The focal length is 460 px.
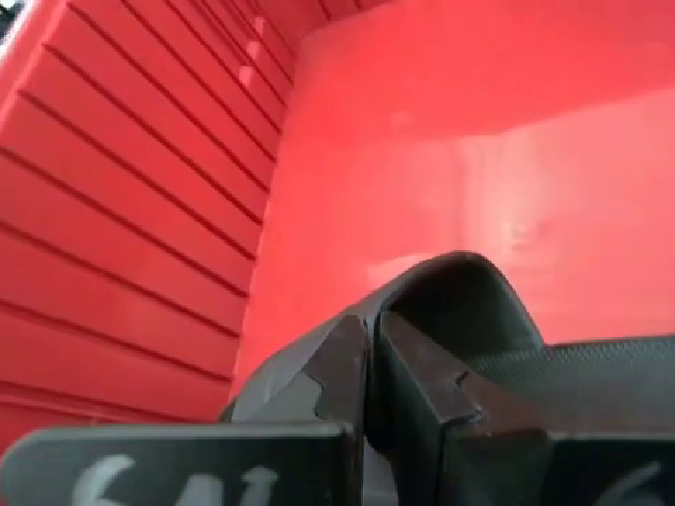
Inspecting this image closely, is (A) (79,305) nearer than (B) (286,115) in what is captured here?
Yes

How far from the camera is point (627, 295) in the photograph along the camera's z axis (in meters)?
0.234

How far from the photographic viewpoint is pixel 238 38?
391 millimetres

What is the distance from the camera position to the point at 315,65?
0.455 meters

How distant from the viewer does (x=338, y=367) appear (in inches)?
2.97

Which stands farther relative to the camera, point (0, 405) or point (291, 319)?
point (291, 319)

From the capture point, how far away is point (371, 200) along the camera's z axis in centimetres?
34.7

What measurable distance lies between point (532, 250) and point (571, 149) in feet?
0.235

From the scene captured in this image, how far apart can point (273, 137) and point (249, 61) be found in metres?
0.068

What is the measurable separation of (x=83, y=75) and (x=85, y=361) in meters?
0.162

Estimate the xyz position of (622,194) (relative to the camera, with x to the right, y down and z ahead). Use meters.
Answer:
(0.161, -0.033, 0.257)

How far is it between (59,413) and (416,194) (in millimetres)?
251

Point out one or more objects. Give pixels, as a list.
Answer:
- arched strap (452,287)

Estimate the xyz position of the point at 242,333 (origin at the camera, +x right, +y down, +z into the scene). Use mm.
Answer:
(-69, 59, 332)

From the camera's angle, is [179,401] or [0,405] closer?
[0,405]

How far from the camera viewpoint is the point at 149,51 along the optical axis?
303mm

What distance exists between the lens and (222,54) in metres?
0.371

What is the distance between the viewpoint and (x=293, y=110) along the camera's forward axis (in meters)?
0.440
